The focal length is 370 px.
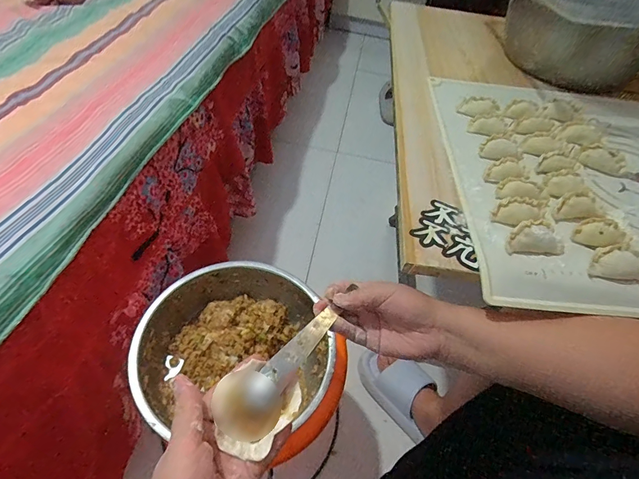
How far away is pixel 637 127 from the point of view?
21.99 inches

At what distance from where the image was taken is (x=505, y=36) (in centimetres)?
71.0

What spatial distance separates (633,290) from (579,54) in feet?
1.278

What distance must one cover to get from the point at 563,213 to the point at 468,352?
0.629 ft

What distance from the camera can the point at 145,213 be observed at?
0.546 m

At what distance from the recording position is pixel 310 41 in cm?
142.3

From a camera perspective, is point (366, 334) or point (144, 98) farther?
point (144, 98)

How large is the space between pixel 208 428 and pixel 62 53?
59.8 cm

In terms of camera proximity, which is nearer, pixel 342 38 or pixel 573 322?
pixel 573 322

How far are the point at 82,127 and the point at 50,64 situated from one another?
149mm

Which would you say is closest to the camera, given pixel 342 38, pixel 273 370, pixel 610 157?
pixel 273 370

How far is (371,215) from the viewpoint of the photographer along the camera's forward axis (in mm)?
1156

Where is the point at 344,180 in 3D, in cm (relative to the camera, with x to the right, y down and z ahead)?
(7.9, -18.7, 117.8)

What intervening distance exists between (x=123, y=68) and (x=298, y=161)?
26.80 inches

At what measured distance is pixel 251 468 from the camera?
0.912 ft

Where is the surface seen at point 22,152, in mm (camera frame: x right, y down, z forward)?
(-356, -105, 448)

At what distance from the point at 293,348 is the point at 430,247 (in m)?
0.165

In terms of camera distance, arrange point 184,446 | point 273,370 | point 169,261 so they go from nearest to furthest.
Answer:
point 184,446 < point 273,370 < point 169,261

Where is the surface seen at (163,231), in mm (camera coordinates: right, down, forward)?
(-251, -13, 603)

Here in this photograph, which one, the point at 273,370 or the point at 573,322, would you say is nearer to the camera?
the point at 273,370

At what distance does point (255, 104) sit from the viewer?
3.033ft

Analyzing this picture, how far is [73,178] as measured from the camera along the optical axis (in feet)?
1.465

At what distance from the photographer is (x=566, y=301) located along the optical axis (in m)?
0.352
